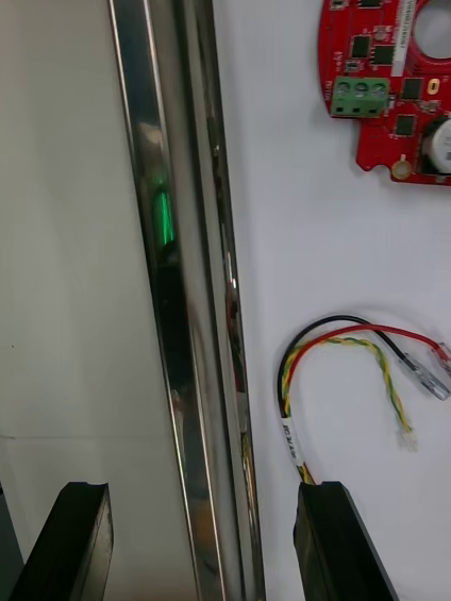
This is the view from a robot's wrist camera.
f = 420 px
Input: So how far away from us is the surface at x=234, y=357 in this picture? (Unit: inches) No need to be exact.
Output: That's 6 inches.
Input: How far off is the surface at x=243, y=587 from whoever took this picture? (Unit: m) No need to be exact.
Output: It's about 0.19 metres away.
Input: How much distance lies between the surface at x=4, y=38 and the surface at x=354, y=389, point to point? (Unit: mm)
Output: Straight line: 182 millimetres.
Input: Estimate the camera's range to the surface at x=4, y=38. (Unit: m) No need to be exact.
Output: Estimated at 0.14 metres.
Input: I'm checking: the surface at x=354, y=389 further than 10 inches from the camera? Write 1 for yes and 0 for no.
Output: 0
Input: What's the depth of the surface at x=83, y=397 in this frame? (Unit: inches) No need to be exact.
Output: The surface at x=83, y=397 sits about 7 inches away.
